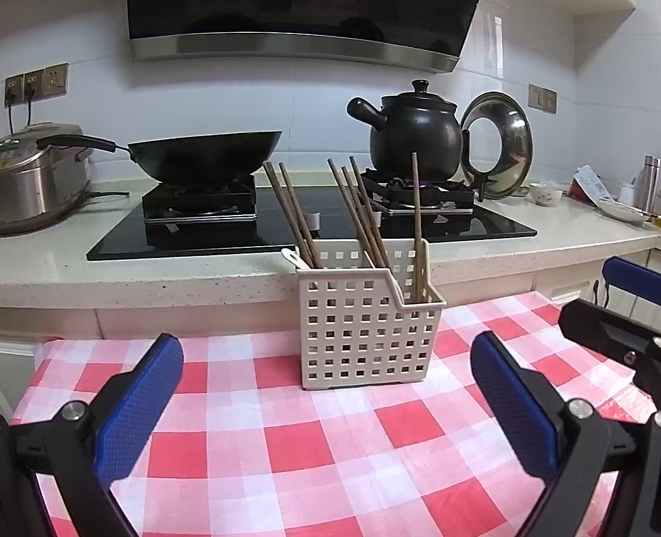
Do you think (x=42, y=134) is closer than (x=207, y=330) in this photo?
No

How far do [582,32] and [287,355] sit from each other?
1.651 metres

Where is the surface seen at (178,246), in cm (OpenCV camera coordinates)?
(-22.1, -2.8, 47.5)

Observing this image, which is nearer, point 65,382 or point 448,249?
point 65,382

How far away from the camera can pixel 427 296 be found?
0.375 meters

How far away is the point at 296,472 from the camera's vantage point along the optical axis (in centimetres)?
26.6

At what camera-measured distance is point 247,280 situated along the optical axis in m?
0.413

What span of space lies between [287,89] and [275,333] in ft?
2.315

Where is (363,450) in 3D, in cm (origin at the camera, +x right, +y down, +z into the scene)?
(3.0, 16.9, 29.2)

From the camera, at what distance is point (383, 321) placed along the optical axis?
33.8 centimetres

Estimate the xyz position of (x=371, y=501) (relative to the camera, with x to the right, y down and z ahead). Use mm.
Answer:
(34, 192, 240)

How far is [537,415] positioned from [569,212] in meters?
1.029

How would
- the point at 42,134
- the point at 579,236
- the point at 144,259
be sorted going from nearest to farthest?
the point at 144,259, the point at 42,134, the point at 579,236

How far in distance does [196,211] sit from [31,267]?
12.29 inches

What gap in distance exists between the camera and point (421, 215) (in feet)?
2.259

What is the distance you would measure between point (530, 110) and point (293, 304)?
1210mm

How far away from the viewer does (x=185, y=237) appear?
1.690 feet

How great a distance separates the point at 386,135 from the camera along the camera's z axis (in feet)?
2.200

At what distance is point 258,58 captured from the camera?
0.814m

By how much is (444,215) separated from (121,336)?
0.633m

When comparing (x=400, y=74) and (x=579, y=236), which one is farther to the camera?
(x=400, y=74)

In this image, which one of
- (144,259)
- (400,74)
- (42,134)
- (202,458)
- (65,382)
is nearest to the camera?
(202,458)

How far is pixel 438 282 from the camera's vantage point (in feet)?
1.604
